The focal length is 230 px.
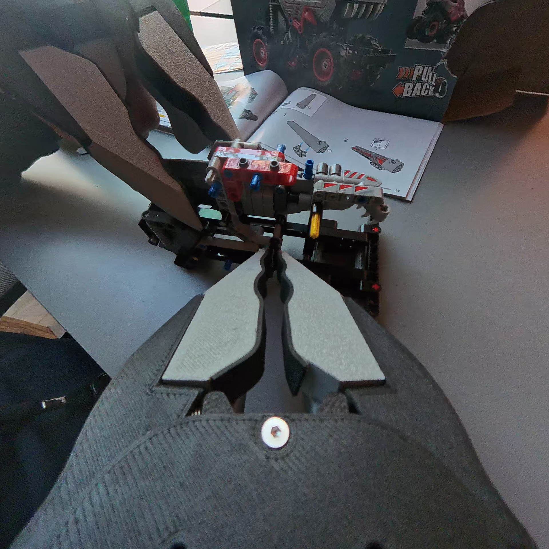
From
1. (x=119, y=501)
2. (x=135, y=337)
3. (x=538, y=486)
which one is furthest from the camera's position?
(x=135, y=337)

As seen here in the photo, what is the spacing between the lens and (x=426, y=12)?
7.76 inches

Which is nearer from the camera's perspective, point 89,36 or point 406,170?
point 89,36

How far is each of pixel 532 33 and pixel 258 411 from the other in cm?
41.8

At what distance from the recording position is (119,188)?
0.874 feet

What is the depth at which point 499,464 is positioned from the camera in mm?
122

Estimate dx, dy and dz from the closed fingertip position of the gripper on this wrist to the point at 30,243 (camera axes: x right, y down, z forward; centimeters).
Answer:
(-25.4, -1.8, 8.8)

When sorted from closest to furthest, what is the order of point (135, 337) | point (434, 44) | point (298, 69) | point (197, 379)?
point (197, 379), point (135, 337), point (434, 44), point (298, 69)

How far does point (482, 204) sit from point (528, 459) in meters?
0.18

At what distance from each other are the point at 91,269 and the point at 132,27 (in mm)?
184

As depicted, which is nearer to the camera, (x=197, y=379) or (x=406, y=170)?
(x=197, y=379)

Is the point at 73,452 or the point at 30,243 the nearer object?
the point at 73,452

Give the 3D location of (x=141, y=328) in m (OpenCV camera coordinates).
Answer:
(-0.105, 0.042, 0.183)

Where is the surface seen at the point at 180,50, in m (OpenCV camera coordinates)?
(-0.054, -0.129, 0.133)

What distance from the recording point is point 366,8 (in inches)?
8.40

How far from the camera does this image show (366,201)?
5.33 inches

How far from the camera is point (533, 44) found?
22.9 cm

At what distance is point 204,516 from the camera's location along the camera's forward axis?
39 mm

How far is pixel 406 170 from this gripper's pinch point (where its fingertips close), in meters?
0.17

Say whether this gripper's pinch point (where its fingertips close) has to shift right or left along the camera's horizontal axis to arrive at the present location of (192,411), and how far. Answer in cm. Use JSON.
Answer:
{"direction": "left", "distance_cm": 2.0}

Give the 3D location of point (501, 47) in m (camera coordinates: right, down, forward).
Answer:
(0.234, -0.234, 0.237)

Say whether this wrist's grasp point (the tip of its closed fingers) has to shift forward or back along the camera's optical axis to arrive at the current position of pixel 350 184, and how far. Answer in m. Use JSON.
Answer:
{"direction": "back", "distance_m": 0.019}

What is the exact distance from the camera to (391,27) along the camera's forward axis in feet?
0.70

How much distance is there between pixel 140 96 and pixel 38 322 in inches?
56.01

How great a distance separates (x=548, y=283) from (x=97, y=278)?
0.36 metres

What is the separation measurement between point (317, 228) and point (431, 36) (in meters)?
0.23

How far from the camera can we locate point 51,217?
0.842 ft
